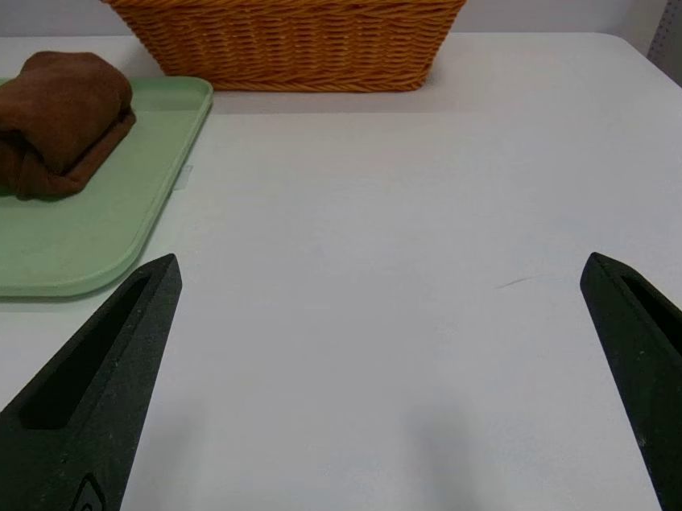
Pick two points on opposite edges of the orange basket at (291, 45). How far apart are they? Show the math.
Physical size: about 23.8 cm
Edges: (144, 46), (440, 46)
Size in the image = 440 - 144 = 296 px
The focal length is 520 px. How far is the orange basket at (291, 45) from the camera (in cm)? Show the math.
Distance = focal length * physical size / size in the image = 520 * 23.8 / 296 = 41.8 cm
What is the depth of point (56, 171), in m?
0.311
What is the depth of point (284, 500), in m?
0.183
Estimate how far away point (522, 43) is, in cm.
53.6
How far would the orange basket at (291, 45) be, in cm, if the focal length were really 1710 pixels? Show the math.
Distance = focal length * physical size / size in the image = 1710 * 23.8 / 296 = 137.5 cm
